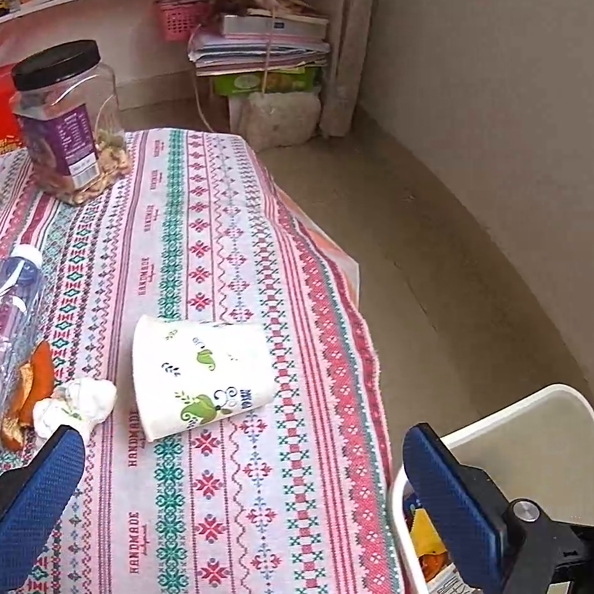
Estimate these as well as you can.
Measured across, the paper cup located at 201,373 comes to 8.4 centimeters.
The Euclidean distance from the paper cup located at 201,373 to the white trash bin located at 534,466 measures 36.2 centimeters.
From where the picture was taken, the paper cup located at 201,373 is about 22.8 centimeters away.
